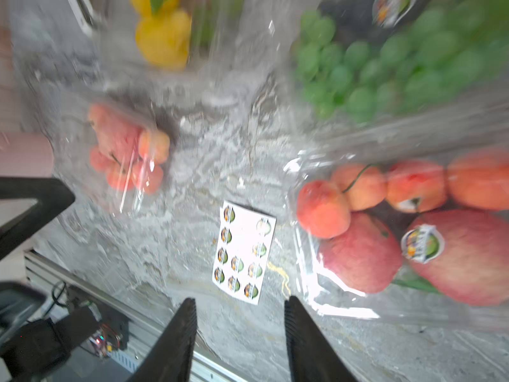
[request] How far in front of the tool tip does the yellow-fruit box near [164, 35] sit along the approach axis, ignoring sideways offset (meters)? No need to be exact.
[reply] around 0.22m
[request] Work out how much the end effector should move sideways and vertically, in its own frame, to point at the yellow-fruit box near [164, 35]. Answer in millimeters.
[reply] left 87mm and up 123mm
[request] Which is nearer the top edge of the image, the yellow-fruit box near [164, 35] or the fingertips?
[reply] the yellow-fruit box near [164, 35]
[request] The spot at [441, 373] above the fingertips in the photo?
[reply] no
